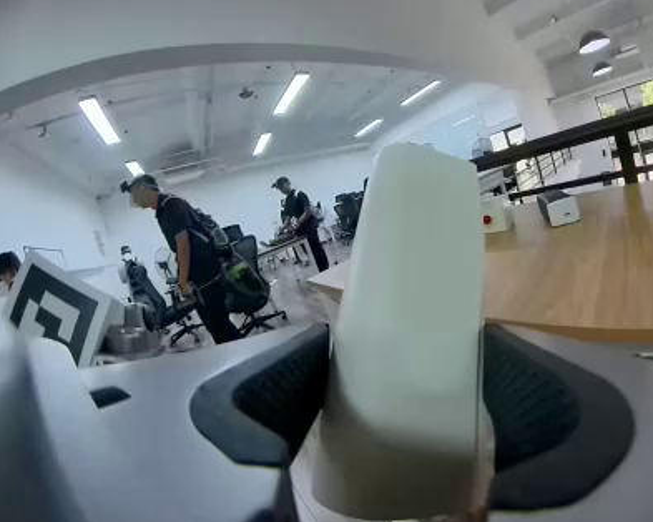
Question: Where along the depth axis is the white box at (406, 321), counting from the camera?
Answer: 0.09 m

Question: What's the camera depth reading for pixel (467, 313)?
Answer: 0.09 m

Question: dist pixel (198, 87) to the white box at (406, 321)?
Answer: 4.73 m

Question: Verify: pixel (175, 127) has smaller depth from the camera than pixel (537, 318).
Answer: no

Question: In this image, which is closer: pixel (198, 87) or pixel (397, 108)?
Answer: pixel (198, 87)

